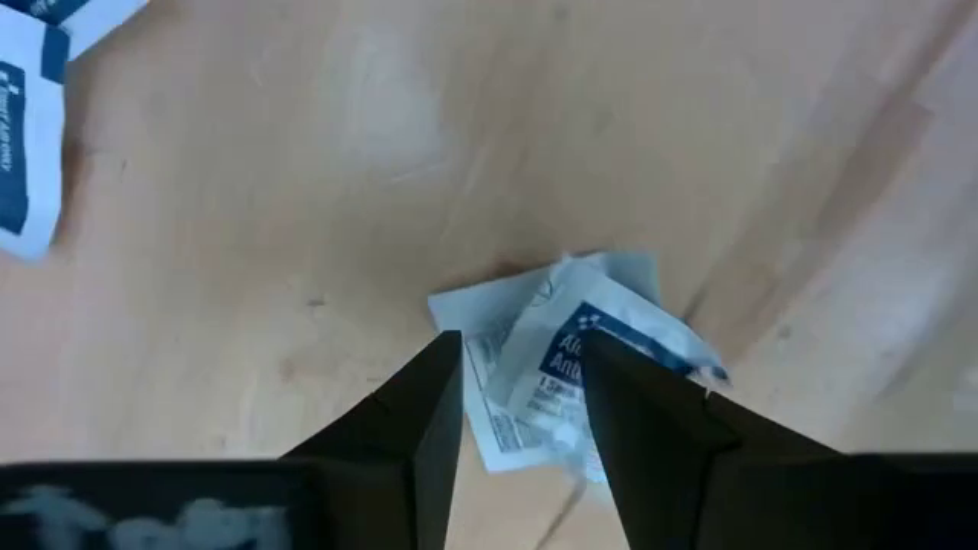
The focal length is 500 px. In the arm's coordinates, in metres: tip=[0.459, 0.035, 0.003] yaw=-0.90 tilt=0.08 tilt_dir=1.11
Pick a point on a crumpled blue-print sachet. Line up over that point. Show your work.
Crumpled blue-print sachet: pixel (538, 346)
Going straight down, the gripper lands at: (533, 355)
Offset right in the image ≈ 0.000 m
Offset up in the image ≈ 0.002 m
Image right, in the arm's axes = (cos(yaw), sin(yaw)) = (cos(-0.90), sin(-0.90)) = (0.622, -0.783)
Image up, in the arm's axes = (-sin(yaw), cos(yaw)) = (0.783, 0.622)
Move = offset right × image right + offset up × image up = 0.000 × (0.622, -0.783) + 0.002 × (0.783, 0.622) = (0.002, 0.001) m
New position = tip + move = (0.459, 0.035) + (0.002, 0.001) = (0.461, 0.036) m
Length of the move = √(0.002² + 0.001²) = 0.002 m
Lined up already (within 0.02 m)? 0.002 < 0.02, so yes
